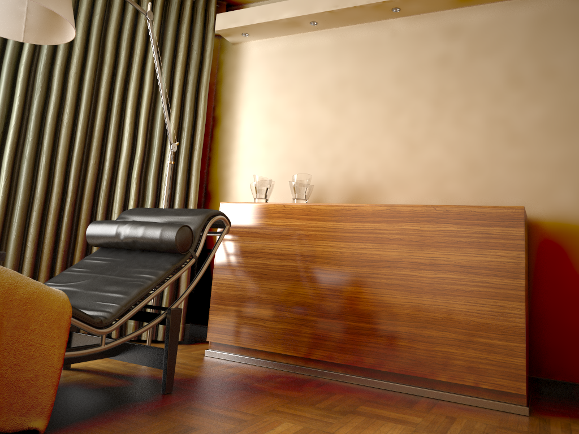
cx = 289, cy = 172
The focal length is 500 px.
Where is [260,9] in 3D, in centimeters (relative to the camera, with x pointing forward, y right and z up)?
(344, -20, 112)

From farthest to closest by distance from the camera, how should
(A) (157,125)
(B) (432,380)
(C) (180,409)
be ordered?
(A) (157,125) > (B) (432,380) > (C) (180,409)

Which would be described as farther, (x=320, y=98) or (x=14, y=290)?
(x=320, y=98)

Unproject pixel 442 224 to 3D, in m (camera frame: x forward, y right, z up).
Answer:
(2.42, 0.74, -0.25)

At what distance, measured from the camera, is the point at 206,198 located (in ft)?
11.9

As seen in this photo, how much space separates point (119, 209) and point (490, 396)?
239cm

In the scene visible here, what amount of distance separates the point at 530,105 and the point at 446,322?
1296 millimetres

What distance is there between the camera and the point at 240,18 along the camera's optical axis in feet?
11.5

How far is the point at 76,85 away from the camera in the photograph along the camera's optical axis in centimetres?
327

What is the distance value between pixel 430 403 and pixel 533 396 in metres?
0.65

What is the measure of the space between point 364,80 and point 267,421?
2.16 metres

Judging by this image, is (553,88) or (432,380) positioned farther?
(553,88)

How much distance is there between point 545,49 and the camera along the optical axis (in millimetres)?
2778

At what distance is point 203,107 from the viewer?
352 cm

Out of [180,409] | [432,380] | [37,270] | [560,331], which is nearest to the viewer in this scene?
[180,409]

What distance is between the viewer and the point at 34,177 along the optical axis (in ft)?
10.4

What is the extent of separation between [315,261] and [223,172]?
1.21 m

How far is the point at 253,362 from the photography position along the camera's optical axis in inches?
108

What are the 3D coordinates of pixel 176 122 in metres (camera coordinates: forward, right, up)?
(3.44, -0.78, 0.34)

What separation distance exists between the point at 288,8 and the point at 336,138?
3.06 ft

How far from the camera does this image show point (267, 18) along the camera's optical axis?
3.40 meters

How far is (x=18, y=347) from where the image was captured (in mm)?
1475

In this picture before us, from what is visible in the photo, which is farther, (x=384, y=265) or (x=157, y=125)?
(x=157, y=125)
